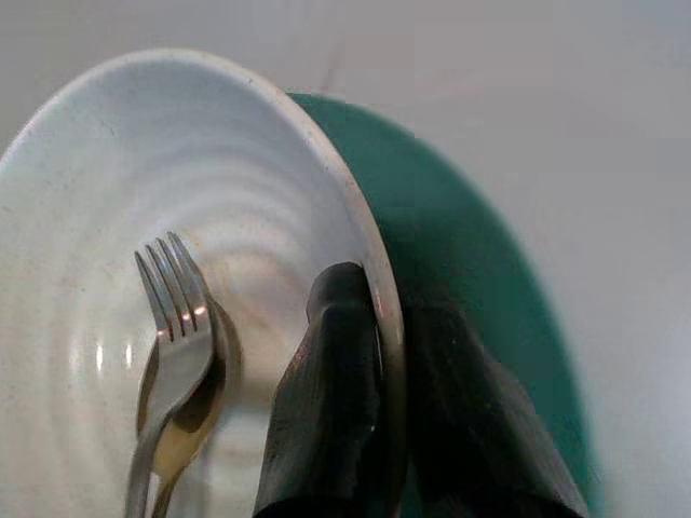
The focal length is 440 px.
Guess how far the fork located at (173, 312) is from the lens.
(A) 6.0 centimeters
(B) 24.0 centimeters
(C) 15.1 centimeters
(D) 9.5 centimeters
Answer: C
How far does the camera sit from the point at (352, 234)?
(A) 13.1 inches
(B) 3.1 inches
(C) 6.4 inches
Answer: B
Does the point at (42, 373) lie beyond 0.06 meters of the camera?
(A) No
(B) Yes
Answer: B
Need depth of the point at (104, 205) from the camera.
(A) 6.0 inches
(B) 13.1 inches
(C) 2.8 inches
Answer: A
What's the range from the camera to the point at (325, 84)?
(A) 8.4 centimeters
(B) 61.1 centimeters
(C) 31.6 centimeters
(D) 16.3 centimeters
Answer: D
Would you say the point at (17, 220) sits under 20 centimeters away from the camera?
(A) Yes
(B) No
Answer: A
